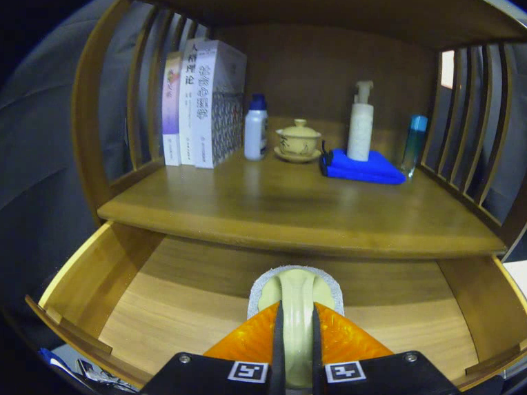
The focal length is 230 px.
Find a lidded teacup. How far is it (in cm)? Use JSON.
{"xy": [299, 138], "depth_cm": 36.3}
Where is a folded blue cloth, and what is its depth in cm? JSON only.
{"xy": [363, 167], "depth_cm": 35.9}
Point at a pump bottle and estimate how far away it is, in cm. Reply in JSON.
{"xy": [361, 125], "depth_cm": 38.2}
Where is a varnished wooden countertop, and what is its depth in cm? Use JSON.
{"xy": [291, 207], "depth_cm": 25.8}
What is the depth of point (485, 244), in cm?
20.6
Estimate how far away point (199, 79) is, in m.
0.263
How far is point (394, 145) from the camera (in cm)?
47.8
